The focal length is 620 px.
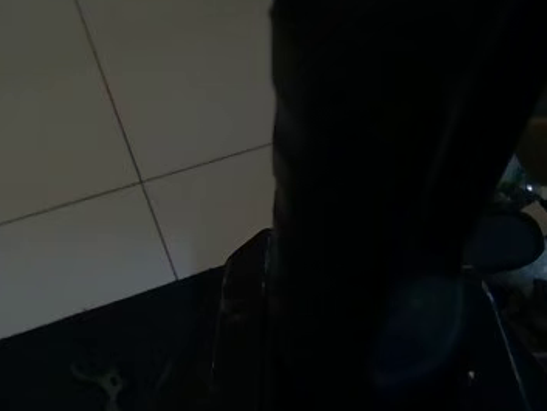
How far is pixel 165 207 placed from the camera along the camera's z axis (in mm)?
928

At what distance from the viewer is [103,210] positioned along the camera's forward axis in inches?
36.21

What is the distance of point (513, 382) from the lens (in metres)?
0.066

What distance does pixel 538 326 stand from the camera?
2.226ft

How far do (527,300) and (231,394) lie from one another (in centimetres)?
69.7

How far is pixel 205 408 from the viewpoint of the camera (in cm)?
6.4

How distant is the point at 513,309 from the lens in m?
0.698

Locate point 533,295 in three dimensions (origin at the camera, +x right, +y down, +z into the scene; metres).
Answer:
(0.294, 0.101, 0.692)

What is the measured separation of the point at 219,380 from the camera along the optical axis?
66mm

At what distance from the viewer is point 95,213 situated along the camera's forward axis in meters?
0.916

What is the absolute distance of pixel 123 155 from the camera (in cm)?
97.4

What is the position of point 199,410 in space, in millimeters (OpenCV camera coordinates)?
(-7, 21, 64)

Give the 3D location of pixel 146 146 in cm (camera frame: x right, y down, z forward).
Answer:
(-20.0, -9.4, 98.6)
